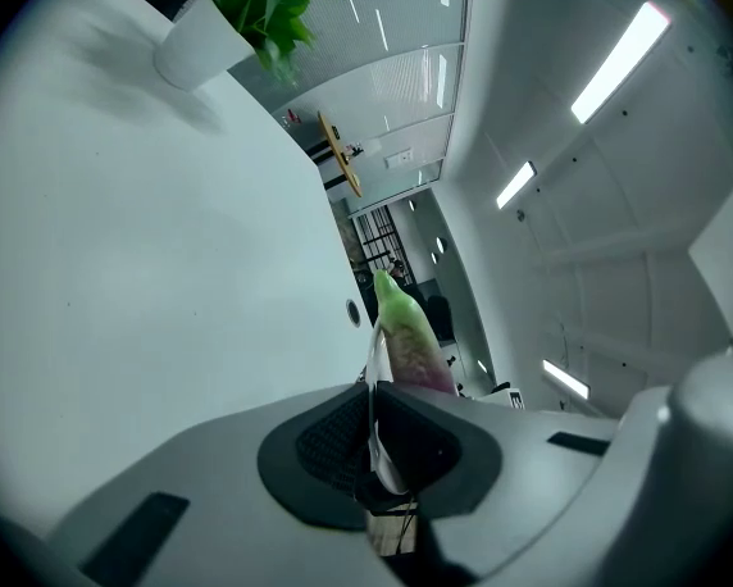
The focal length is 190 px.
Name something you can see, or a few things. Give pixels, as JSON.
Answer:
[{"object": "eggplant", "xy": [408, 341]}]

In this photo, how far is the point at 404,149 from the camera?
253.6 cm

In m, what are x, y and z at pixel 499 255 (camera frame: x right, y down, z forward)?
(2.772, -0.782, 3.538)

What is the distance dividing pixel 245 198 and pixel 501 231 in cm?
435.9

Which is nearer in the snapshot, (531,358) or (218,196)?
(218,196)

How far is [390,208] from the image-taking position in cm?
425.9

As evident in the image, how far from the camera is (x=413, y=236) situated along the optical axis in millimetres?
4245

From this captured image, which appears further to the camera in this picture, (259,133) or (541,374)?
(541,374)

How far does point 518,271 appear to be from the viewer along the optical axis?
326.8 centimetres

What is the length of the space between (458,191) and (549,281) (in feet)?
8.527

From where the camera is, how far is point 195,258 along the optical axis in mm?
128

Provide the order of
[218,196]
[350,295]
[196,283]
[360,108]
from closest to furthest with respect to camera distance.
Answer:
[196,283] → [218,196] → [350,295] → [360,108]

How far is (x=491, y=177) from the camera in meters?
2.865

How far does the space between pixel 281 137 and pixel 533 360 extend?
5.200 meters

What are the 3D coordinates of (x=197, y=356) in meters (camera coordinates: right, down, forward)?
(-0.119, 0.046, 0.109)

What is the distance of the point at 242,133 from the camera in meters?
0.222

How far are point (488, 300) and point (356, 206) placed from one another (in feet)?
11.306

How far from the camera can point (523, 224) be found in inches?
111.13
